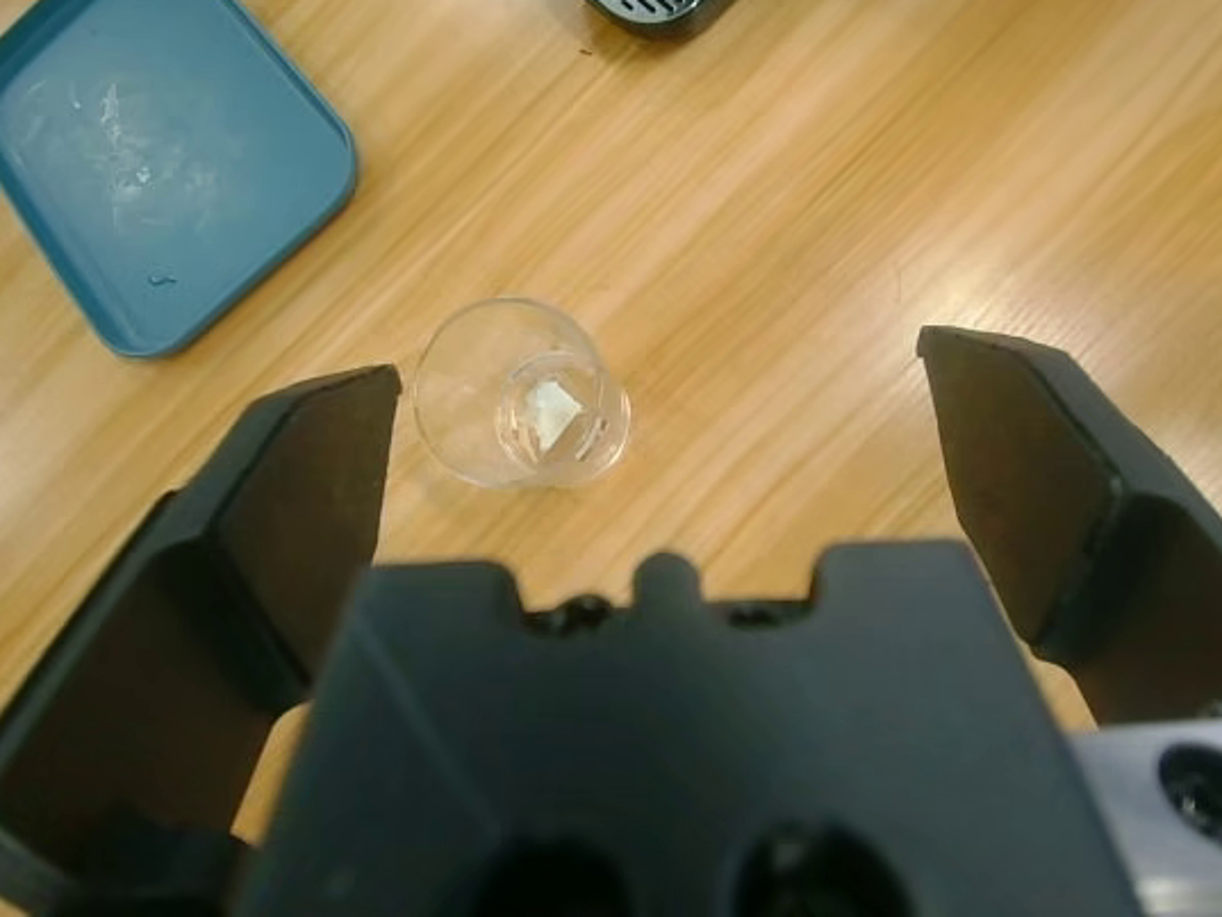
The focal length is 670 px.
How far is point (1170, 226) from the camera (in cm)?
30.5
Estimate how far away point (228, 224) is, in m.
0.361
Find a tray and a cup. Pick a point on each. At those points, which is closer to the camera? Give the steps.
Tray: at (146, 133), depth ≈ 37.4 cm
Cup: at (524, 392), depth ≈ 33.1 cm
Comparison: 33.1 < 37.4
Answer: cup
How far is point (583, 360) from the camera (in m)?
0.330
